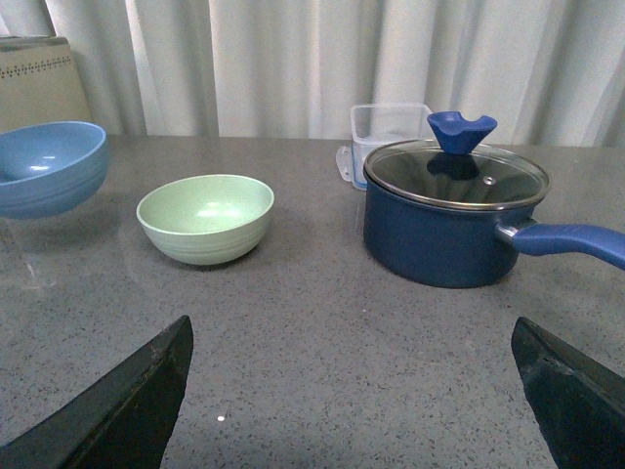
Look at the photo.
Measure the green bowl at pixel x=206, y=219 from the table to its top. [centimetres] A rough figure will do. 6 cm.
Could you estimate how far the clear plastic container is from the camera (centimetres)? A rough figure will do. 73 cm.
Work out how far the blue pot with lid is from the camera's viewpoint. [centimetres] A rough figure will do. 31 cm.
